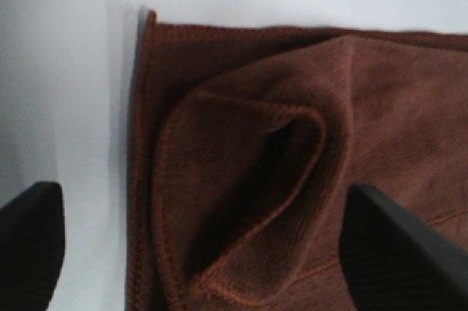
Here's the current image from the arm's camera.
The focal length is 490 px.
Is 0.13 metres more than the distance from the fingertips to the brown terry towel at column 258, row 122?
yes
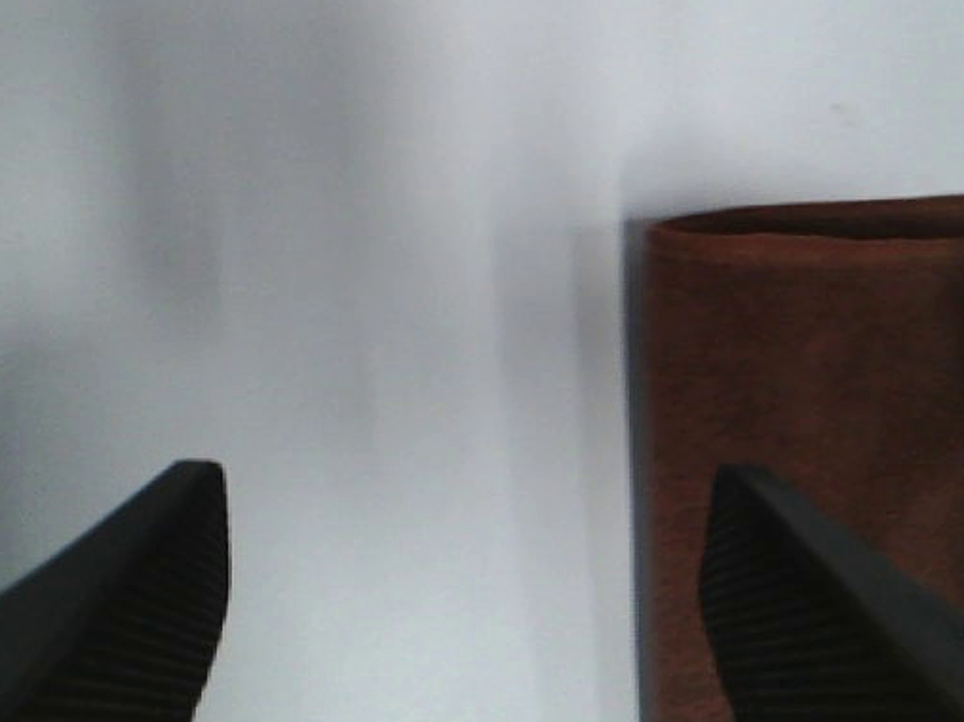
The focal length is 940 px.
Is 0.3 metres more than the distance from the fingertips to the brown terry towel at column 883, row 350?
yes
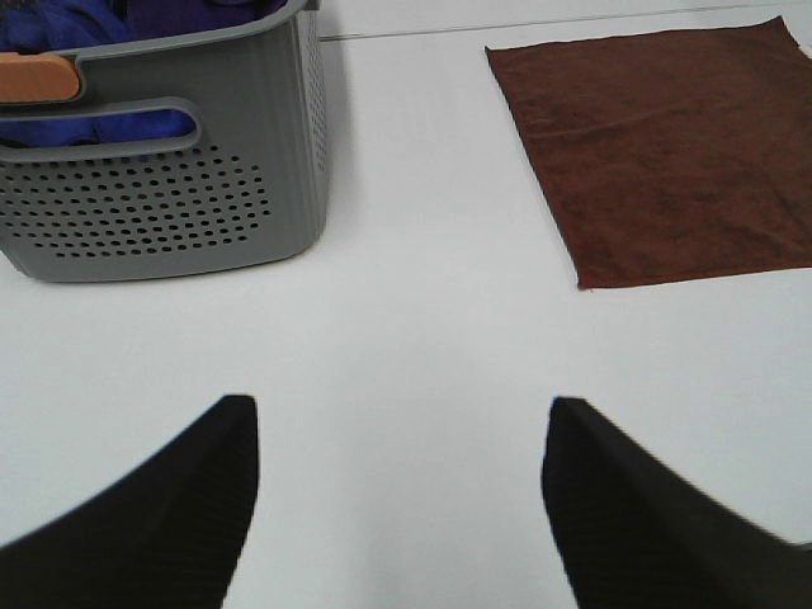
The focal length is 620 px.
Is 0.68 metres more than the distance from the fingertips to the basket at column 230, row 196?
yes
